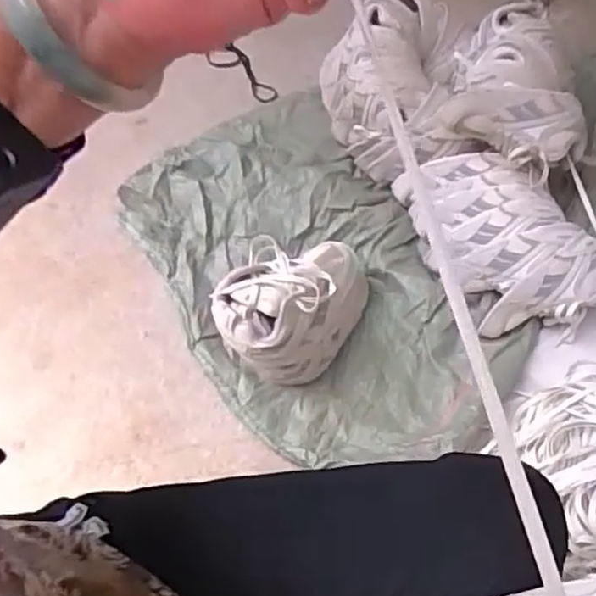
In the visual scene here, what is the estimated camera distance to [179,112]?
4.578ft

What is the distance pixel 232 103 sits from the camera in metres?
1.400

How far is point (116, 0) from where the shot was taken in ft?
0.832

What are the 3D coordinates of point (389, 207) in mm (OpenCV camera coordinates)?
(157, -142, 1073)

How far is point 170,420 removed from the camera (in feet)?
3.151

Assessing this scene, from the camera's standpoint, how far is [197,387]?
1016mm

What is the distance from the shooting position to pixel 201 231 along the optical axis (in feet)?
3.737

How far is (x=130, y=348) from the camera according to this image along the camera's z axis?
3.548 feet

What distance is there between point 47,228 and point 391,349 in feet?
2.104

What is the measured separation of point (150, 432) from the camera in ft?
3.123

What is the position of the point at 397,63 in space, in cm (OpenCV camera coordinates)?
(16.8, -36.7, 106.8)

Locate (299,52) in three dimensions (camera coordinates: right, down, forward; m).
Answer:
(0.025, -0.542, 1.568)

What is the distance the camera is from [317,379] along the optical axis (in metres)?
0.956

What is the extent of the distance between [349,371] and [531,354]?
0.268 meters

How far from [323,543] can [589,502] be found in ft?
1.266

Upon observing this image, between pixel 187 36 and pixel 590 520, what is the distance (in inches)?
23.92
